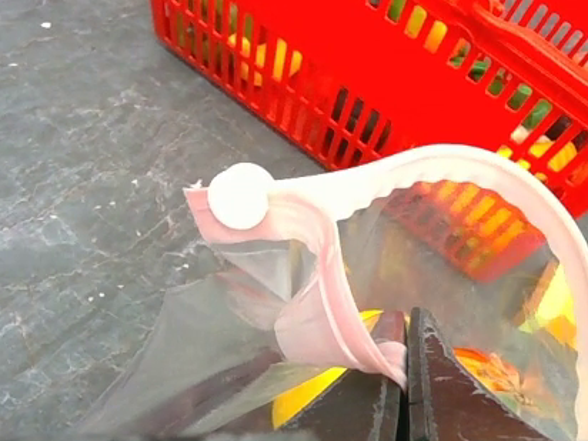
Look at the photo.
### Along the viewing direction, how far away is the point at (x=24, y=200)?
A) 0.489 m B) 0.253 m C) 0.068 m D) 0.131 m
A) 0.489 m

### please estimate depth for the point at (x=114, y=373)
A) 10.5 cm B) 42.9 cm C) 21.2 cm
B) 42.9 cm

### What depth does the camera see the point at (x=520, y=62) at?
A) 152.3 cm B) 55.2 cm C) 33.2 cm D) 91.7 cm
C) 33.2 cm

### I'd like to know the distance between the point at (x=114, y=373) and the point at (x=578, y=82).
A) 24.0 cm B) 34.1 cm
B) 34.1 cm

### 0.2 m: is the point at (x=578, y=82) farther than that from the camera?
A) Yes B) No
A) Yes

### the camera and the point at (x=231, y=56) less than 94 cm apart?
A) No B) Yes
B) Yes

